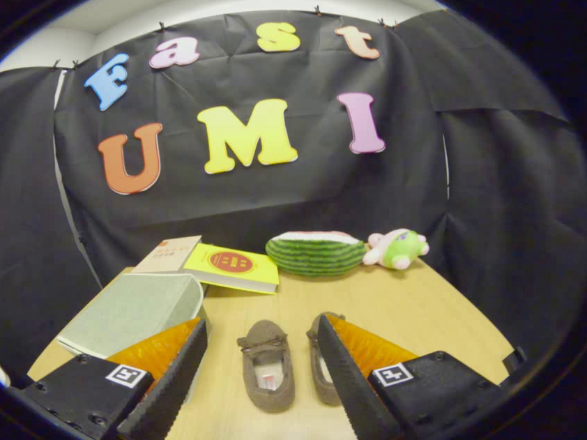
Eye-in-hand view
At its longest, the ribbed green watermelon toy @ [312, 254] measures roughly 11.6 inches.
